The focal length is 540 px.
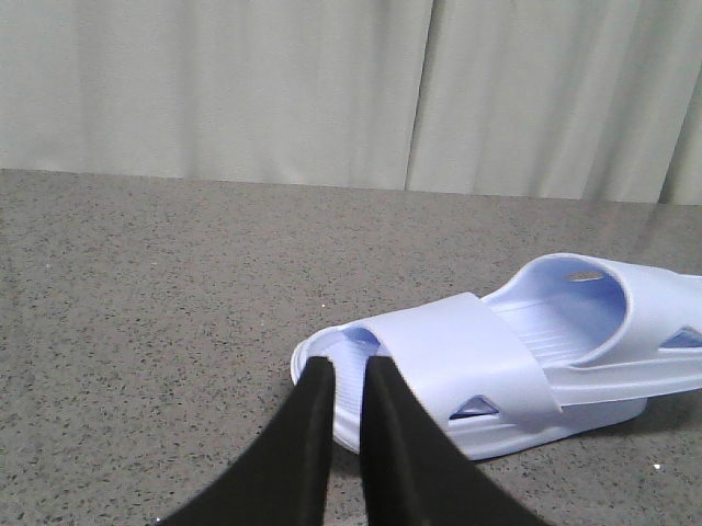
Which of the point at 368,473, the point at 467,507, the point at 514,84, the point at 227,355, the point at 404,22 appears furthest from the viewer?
the point at 514,84

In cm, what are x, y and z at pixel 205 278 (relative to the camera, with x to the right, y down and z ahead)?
(-11.2, 2.9, 41.7)

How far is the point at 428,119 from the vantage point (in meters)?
0.624

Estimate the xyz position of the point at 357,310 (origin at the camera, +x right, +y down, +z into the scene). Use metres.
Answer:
(0.004, 0.053, 0.410)

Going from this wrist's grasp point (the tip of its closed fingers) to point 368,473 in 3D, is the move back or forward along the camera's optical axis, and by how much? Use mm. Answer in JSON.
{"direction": "back", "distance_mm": 18}

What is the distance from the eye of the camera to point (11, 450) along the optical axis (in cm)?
25.8

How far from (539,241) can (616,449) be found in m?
0.299

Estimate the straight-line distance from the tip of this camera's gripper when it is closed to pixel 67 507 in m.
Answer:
0.191

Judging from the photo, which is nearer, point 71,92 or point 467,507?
point 467,507

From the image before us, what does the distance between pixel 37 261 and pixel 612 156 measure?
2.238 ft

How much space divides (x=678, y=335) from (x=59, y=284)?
0.394m

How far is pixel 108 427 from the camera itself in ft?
0.913

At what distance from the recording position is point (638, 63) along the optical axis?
0.676 meters

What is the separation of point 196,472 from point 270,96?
409mm

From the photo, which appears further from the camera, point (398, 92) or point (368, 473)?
point (398, 92)

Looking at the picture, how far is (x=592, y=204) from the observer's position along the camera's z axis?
2.415 feet

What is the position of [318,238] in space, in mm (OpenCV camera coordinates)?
(-31, -3, 512)

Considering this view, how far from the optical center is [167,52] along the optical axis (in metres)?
0.528

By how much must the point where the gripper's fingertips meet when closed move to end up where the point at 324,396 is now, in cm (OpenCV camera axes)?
(-0.4, -0.6, -2.3)

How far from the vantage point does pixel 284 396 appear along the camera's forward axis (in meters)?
0.318

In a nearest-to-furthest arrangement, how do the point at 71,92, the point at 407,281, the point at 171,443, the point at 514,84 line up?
1. the point at 171,443
2. the point at 407,281
3. the point at 71,92
4. the point at 514,84

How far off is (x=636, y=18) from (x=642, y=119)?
134 mm

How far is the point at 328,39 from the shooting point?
560 mm

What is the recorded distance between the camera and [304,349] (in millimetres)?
309

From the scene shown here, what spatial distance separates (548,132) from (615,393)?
0.459 metres

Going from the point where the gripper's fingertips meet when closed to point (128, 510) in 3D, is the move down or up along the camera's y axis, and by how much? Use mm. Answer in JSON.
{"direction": "down", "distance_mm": 86}

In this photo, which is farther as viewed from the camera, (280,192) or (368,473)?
(280,192)
